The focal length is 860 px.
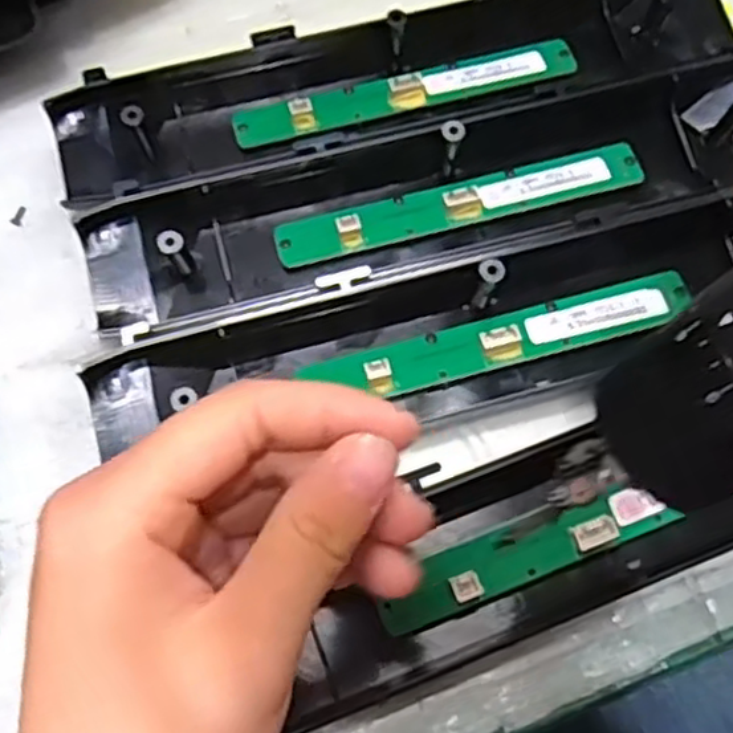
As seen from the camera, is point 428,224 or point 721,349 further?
point 428,224

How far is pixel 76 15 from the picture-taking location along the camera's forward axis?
1.224 ft

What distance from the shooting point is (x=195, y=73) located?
0.337 m

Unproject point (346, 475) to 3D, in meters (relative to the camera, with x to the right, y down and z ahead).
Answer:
(-0.004, 0.025, 0.195)

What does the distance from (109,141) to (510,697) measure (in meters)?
0.250

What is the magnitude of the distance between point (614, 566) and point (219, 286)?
167mm

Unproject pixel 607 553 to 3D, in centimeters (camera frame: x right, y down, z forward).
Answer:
(7.6, 5.9, 27.0)

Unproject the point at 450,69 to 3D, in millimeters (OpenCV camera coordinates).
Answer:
(34, -120, 344)

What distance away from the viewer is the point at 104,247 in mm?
315

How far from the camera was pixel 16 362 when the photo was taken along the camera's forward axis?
1.014 feet

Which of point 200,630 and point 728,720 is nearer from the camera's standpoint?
point 200,630

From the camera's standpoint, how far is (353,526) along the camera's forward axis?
0.195 meters

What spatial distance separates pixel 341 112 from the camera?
33.4 centimetres

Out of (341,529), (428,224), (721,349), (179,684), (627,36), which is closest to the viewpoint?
(721,349)

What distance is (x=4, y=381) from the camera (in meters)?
0.306

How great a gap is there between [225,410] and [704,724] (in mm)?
329

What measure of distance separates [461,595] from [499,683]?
0.031m

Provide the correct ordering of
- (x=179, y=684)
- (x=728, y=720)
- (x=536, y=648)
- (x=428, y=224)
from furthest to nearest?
(x=728, y=720) → (x=428, y=224) → (x=536, y=648) → (x=179, y=684)

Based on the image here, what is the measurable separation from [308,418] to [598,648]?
13.4cm

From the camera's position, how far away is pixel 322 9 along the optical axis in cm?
37.3

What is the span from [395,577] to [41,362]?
16.5cm

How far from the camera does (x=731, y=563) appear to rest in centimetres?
27.7

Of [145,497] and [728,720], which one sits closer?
[145,497]
